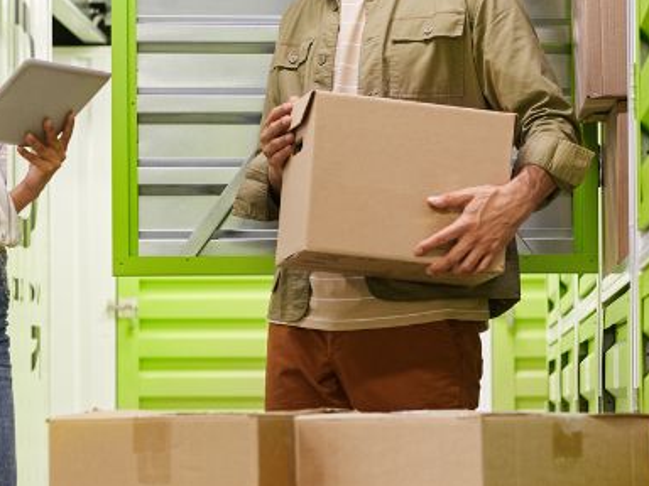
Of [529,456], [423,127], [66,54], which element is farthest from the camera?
[66,54]

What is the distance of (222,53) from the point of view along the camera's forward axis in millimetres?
3354

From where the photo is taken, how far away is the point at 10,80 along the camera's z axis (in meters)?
2.64

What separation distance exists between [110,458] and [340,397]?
0.77 metres

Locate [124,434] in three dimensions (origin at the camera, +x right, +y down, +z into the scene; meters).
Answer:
(-0.30, 0.29, 2.36)

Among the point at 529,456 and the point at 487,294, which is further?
the point at 487,294

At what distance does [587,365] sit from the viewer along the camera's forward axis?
3941 millimetres

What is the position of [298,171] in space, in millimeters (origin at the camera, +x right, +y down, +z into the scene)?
(-41, -118, 2559)

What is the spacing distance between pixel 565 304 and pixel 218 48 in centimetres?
204

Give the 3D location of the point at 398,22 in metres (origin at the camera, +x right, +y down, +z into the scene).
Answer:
(0.15, -0.43, 3.03)

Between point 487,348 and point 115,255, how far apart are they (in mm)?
3063

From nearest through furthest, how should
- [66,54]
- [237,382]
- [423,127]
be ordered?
[423,127] < [237,382] < [66,54]

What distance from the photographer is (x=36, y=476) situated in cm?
593

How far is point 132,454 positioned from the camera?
2.35 meters

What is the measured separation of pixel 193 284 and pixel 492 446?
3.83 m

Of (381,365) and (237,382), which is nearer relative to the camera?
(381,365)

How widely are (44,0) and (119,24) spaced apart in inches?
91.9

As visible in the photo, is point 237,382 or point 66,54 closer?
point 237,382

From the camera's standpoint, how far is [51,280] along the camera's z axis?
6482 mm

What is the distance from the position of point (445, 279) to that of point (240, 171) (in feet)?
2.38

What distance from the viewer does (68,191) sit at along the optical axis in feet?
22.6

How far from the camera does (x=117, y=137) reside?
10.9 ft

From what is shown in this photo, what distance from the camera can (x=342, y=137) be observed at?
2.50 m
